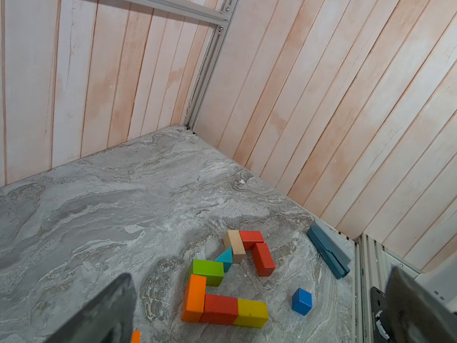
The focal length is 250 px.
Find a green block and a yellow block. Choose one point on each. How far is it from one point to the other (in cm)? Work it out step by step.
Green block: pixel (205, 268), depth ≈ 46.8 cm
Yellow block: pixel (253, 317), depth ≈ 43.8 cm
Offset in the image plane ≈ 11.0 cm
Depth offset = 46.8 − 43.8 = 3.0 cm
Straight-line distance = √(offset in the image plane² + depth offset²) = √(11.0² + 3.0²) = 11.4 cm
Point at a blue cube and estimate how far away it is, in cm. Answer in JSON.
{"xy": [301, 298], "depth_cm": 51.0}
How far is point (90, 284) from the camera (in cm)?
39.4
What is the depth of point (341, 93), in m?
0.79
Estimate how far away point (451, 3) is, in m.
0.65
